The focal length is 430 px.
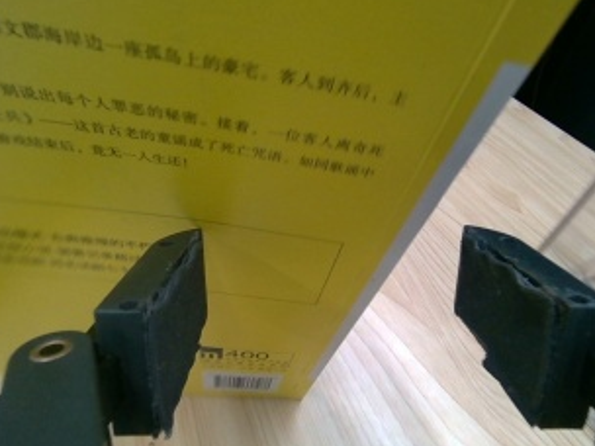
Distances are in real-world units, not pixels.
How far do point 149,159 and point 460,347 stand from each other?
223mm

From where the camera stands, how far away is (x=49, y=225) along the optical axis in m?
0.12

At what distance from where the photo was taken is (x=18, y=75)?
9.1 cm

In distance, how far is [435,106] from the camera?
0.10m

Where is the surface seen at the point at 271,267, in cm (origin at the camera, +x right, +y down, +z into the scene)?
(-0.9, 1.4, 14.0)

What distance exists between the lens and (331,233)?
0.425 ft

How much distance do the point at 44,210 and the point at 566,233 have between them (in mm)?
241

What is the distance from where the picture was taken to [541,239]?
0.35m

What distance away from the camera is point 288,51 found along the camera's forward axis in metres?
0.09

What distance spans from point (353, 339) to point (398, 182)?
6.23 inches

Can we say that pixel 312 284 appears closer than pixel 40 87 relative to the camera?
No

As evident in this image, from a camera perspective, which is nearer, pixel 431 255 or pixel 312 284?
pixel 312 284

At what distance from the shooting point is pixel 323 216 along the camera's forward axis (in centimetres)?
12.4

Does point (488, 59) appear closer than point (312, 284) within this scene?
Yes

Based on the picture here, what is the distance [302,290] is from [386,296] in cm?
14.4

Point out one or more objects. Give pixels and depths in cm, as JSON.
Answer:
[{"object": "yellow back cover", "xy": [126, 137], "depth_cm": 10.3}]

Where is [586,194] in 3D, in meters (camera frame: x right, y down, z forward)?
(0.141, -0.014, 0.206)

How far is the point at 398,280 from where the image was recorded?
0.29 meters
